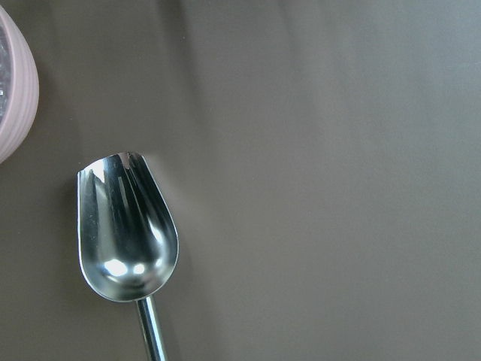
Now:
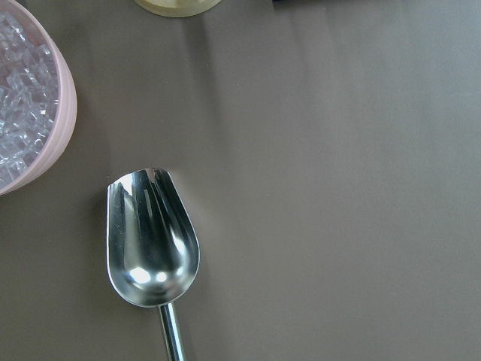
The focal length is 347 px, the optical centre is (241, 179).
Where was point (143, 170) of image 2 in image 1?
[116, 155]
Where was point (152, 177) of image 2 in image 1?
[126, 163]
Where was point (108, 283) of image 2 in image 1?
[82, 277]
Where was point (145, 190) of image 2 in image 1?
[119, 177]
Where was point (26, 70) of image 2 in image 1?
out of view
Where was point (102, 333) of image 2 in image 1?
[79, 329]
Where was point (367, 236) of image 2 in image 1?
[359, 220]
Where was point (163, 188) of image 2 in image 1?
[138, 174]
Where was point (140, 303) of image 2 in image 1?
[115, 298]
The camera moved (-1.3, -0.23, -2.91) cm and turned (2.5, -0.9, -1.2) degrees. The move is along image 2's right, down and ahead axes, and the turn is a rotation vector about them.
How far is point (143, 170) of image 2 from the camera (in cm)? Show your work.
Same point in image 1: (116, 155)
Lens distortion: small
Corrected for the turn = (116, 155) rotated by (-2.5, 0.9, 1.2) degrees = (123, 168)
Parallax in x = 123 - 143 = -20 px
Pixels from centre = 123 - 241 = -118 px
Depth = (focal length * move right - pixels from centre * move ahead) / parallax = (347 * (-1.3) - (-118) * (-2.91)) / (-20) = (-451.1 - 343.38) / (-20) = -794.48 / (-20) = 39.7 cm
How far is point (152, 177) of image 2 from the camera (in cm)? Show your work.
Same point in image 1: (126, 163)
Lens distortion: small
Corrected for the turn = (126, 163) rotated by (-2.5, 0.9, 1.2) degrees = (132, 176)
Parallax in x = 132 - 152 = -20 px
Pixels from centre = 132 - 241 = -109 px
Depth = (focal length * move right - pixels from centre * move ahead) / parallax = (347 * (-1.3) - (-109) * (-2.91)) / (-20) = (-451.1 - 317.19) / (-20) = -768.29 / (-20) = 38.4 cm
